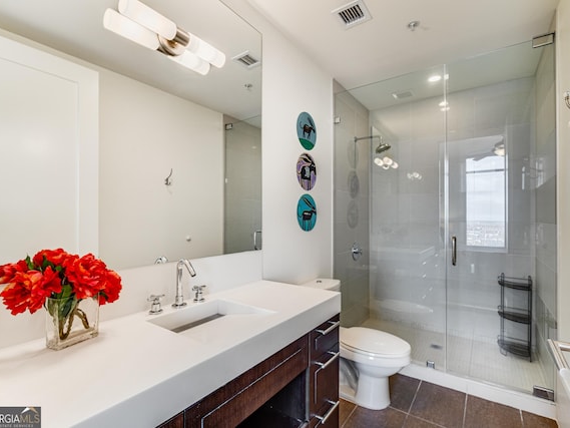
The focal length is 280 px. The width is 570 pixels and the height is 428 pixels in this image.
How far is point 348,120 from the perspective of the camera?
2.86 m

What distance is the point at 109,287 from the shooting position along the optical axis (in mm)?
934

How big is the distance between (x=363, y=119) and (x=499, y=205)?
159 cm

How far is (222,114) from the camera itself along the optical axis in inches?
62.5

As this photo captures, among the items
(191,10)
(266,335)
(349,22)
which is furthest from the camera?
(349,22)

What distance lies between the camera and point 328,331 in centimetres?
135

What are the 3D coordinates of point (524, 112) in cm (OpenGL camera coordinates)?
(214, 90, -236)

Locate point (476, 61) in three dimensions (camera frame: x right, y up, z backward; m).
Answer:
(1.61, 1.28, -2.25)

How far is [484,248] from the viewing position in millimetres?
2550

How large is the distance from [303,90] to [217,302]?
1710 millimetres

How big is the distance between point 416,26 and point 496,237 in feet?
6.44

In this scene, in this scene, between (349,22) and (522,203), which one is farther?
(522,203)

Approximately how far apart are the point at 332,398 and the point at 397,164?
92.3 inches

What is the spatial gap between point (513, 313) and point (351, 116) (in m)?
2.43

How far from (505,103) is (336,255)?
6.89 ft

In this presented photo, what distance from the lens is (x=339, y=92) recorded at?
9.01ft

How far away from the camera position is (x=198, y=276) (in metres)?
1.45

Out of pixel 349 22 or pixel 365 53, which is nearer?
pixel 349 22

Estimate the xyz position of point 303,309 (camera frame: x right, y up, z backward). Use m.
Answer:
(0.08, -0.42, -1.22)

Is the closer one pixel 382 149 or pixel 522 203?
pixel 522 203

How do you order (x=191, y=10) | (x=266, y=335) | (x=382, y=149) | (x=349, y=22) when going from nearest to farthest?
(x=266, y=335) → (x=191, y=10) → (x=349, y=22) → (x=382, y=149)

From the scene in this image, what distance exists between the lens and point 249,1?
1703mm

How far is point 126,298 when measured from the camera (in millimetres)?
1176
